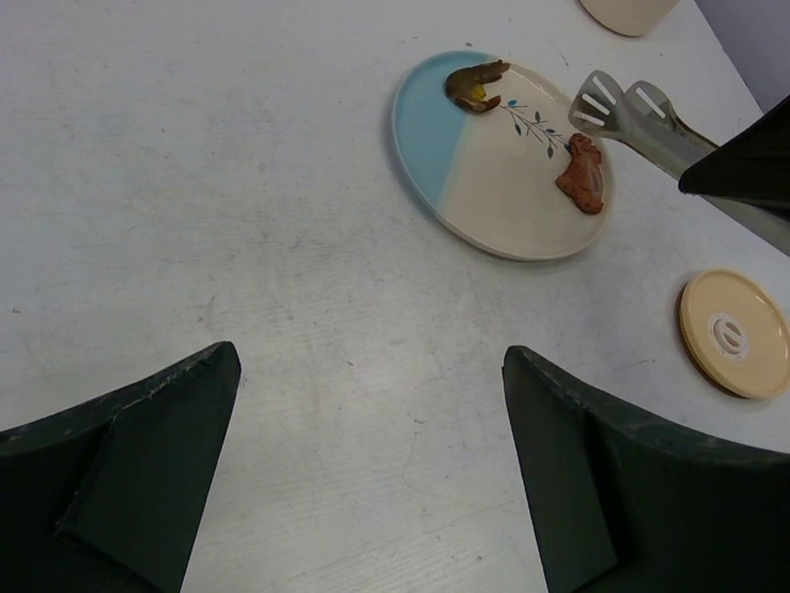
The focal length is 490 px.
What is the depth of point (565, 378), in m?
0.111
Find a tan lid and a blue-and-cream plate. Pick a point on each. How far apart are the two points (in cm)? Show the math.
Tan lid: pixel (733, 326), depth: about 41.0 cm
Blue-and-cream plate: pixel (484, 172), depth: about 39.4 cm
Gap across the image: about 25.2 cm
Depth gap = 41.0 - 39.4 = 1.6 cm
Distance = sqrt(gap across the image^2 + depth gap^2) = sqrt(25.2^2 + 1.6^2) = 25.3 cm
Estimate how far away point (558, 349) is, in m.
0.362
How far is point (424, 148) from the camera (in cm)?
38.4
